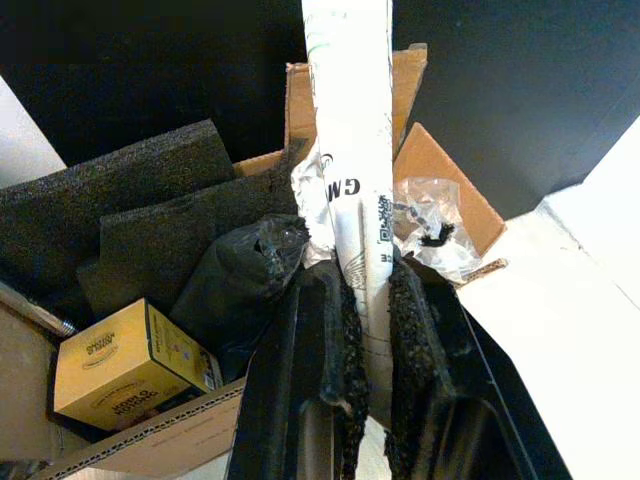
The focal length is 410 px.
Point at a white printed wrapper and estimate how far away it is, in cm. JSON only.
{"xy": [349, 170], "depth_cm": 8.6}
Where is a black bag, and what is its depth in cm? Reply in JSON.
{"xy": [236, 286], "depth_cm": 41.6}
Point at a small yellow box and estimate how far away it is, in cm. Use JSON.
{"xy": [129, 361], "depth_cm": 36.6}
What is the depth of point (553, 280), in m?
0.836
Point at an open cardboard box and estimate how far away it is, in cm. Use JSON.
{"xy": [439, 170], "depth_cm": 45.2}
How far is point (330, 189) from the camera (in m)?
0.088
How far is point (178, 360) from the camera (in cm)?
41.2
